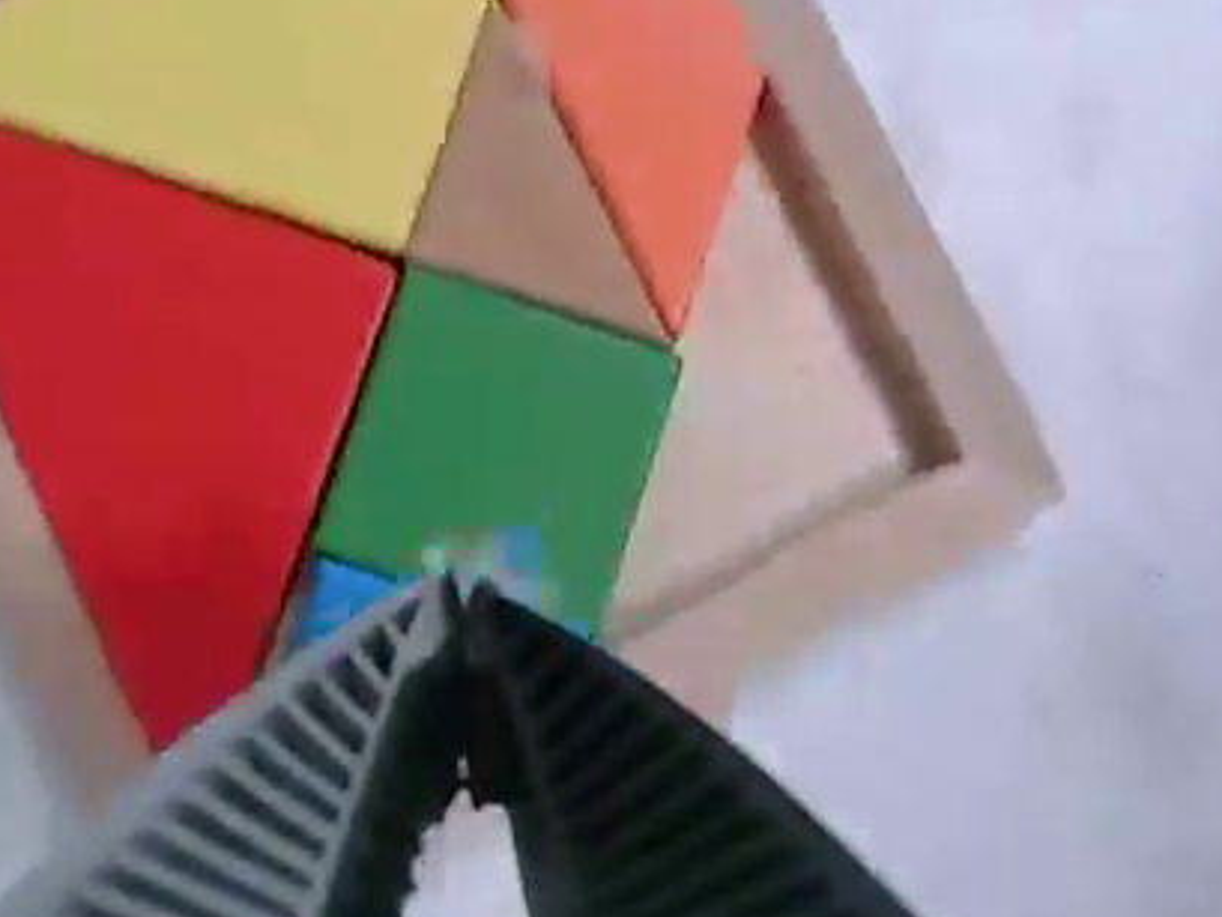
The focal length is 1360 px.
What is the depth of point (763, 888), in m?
0.092
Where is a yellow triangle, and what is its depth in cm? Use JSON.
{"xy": [258, 28], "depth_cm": 15.7}
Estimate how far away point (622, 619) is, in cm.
16.0
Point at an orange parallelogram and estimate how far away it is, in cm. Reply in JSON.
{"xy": [631, 10], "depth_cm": 16.1}
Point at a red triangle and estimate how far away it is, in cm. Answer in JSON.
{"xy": [138, 350], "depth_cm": 15.3}
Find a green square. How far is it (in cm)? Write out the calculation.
Position in the image: (497, 431)
Endpoints: (360, 406), (642, 498)
Span in the image = √((642 - 360)² + (498 - 406)²) = 297 px
Physical span ≈ 3.4 cm
Distance = focal length × physical span / span in the image = 1360 × 3.4 / 297 = 15.6 cm
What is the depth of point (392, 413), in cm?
15.5
